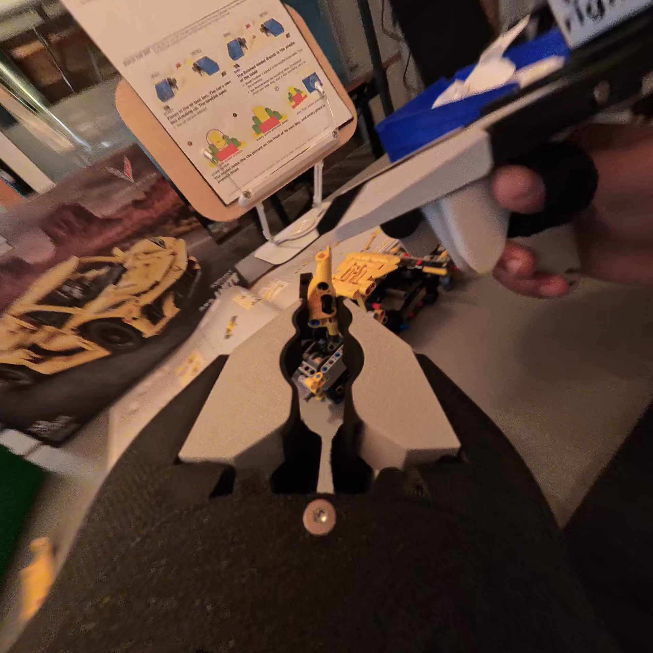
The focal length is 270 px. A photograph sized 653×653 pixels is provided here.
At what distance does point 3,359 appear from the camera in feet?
1.146

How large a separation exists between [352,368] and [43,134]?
479.0 centimetres

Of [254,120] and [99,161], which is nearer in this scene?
[99,161]

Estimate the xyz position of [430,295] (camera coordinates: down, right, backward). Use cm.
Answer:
(-3.1, 10.5, -27.7)

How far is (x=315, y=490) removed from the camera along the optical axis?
198 mm

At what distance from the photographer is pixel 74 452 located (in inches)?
14.87

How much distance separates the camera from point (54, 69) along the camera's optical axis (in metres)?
3.142

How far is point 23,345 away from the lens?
357 mm

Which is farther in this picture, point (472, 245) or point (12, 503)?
point (12, 503)

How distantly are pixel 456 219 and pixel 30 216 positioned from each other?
49.1 centimetres

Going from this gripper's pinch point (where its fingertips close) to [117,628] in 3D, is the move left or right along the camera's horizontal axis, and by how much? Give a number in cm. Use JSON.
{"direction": "left", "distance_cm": 2.9}

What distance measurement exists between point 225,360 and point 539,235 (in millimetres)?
173

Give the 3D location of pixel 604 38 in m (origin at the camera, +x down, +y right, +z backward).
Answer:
(-0.136, 0.131, -0.129)

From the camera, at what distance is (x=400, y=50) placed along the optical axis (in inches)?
144.63

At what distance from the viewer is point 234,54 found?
0.433m

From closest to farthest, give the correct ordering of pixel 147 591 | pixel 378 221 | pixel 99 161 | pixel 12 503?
1. pixel 147 591
2. pixel 378 221
3. pixel 12 503
4. pixel 99 161

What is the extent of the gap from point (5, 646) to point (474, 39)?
1932mm

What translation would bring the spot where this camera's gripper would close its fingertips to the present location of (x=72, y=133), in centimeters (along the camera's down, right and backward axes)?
(-223.9, -296.9, -304.6)

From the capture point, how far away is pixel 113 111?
11.094 ft

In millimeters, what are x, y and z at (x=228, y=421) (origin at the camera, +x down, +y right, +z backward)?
(25, -26, -71)

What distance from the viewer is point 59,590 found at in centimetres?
4.4

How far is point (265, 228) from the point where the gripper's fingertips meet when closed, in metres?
0.471

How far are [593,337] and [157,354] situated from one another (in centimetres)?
54.2

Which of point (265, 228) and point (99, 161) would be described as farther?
point (265, 228)

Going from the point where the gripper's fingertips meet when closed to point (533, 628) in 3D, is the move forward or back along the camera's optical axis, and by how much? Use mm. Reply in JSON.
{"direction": "back", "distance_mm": 114}

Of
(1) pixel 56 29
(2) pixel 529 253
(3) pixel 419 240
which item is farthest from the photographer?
(1) pixel 56 29

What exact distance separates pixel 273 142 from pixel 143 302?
33.7 centimetres
